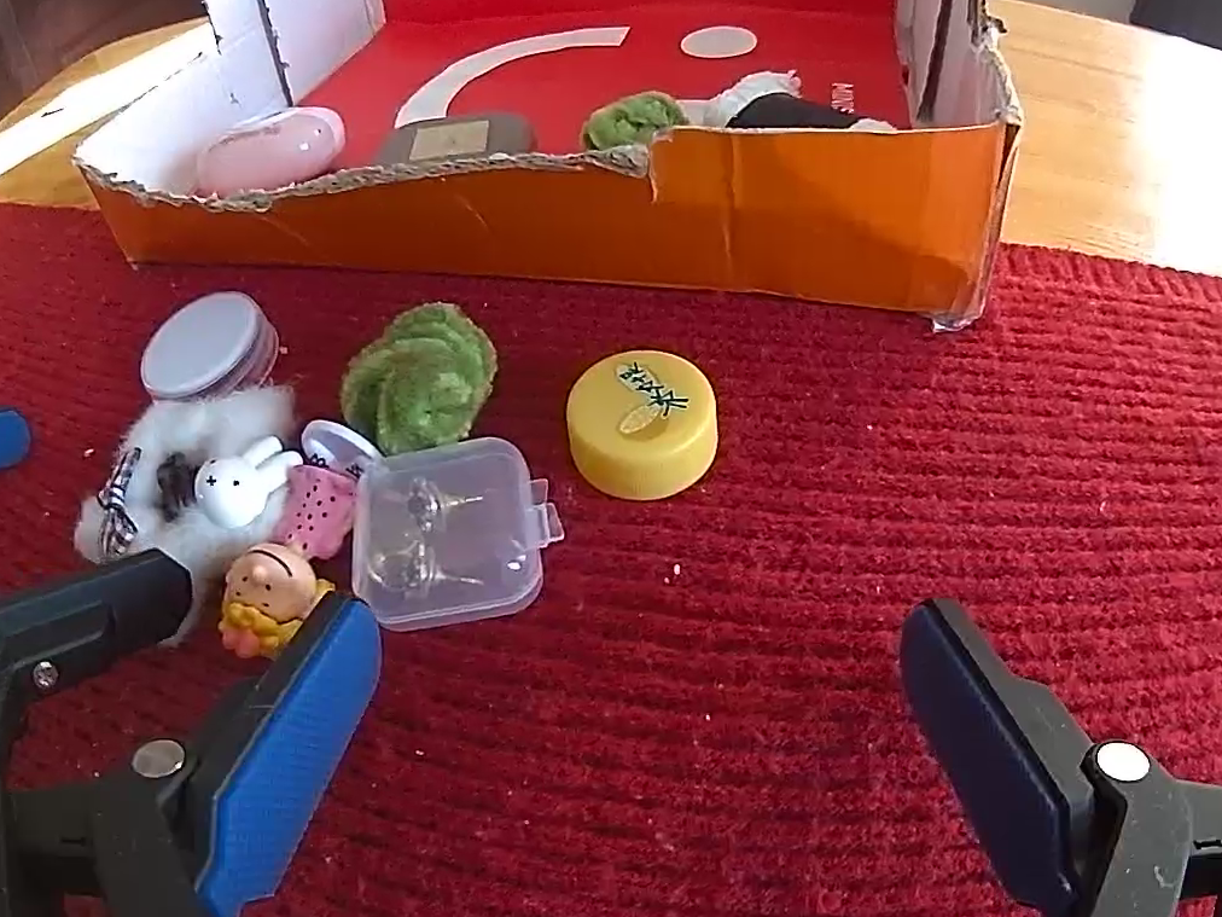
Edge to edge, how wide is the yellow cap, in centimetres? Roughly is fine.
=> 3
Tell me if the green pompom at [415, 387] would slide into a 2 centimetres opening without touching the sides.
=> no
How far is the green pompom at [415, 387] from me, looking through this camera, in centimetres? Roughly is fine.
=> 13
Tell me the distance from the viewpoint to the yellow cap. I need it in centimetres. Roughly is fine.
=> 14
